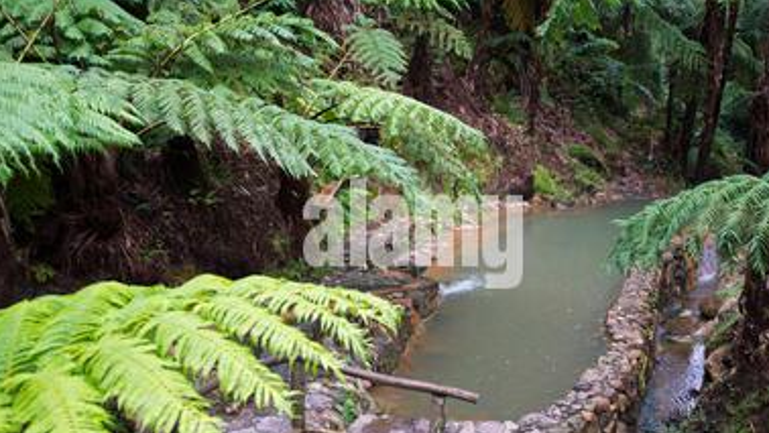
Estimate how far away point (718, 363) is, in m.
4.805
